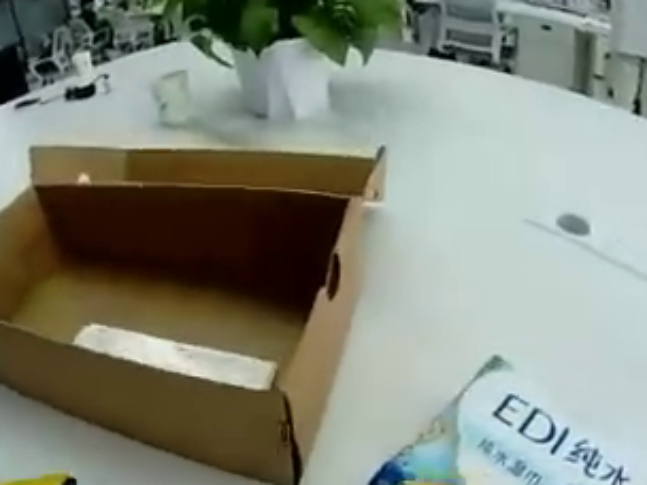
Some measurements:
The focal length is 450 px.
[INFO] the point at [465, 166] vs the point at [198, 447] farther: The point at [465, 166].
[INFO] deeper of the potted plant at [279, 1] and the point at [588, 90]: The point at [588, 90].
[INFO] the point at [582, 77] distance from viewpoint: 2.7 meters.
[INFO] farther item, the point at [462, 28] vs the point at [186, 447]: The point at [462, 28].
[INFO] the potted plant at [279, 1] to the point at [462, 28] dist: 2.9 meters.
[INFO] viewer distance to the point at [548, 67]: 2.7 meters.
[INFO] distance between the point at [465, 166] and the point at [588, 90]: 3.2 meters.
